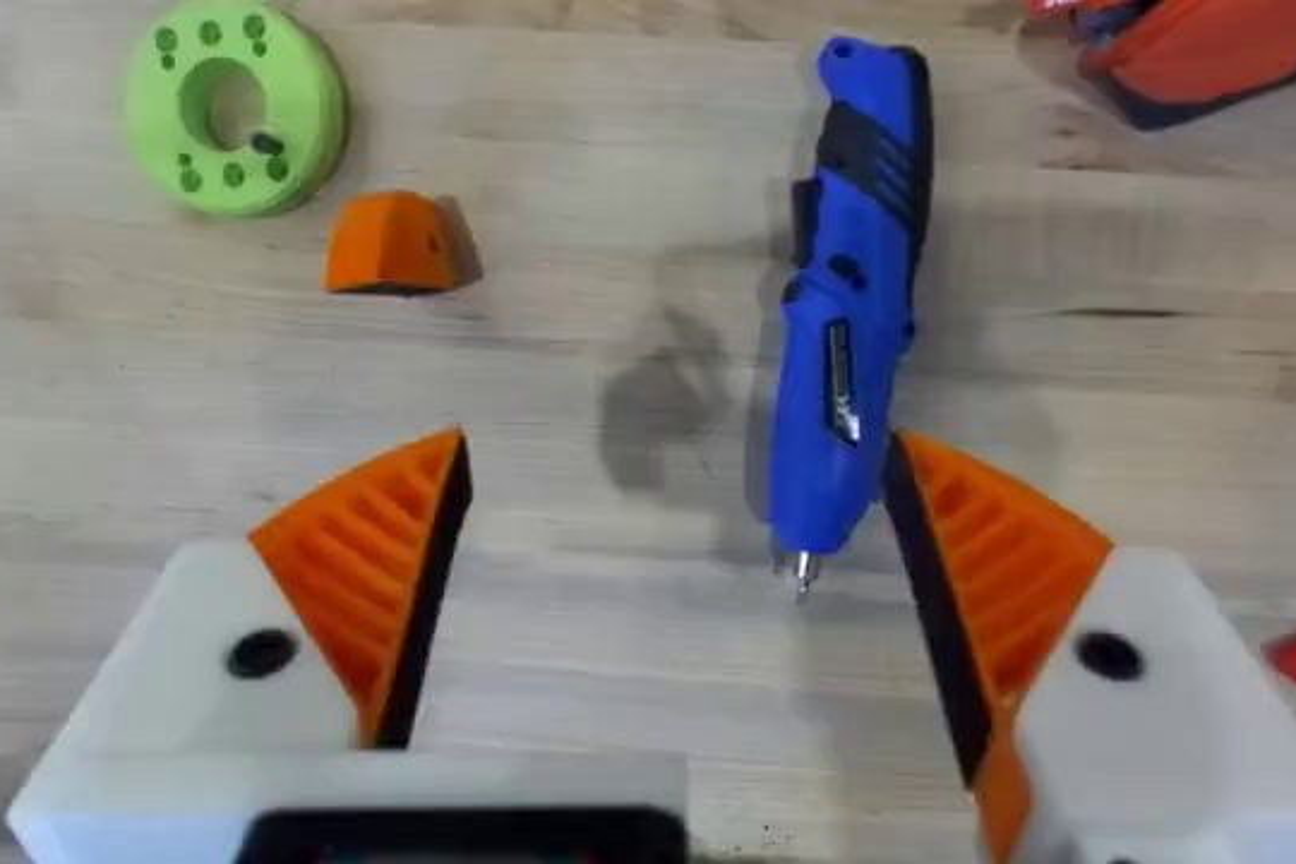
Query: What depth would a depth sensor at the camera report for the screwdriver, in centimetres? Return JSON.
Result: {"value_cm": 33.8}
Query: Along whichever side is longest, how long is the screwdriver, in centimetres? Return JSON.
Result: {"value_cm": 21.2}
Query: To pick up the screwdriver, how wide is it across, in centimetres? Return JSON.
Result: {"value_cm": 5.3}
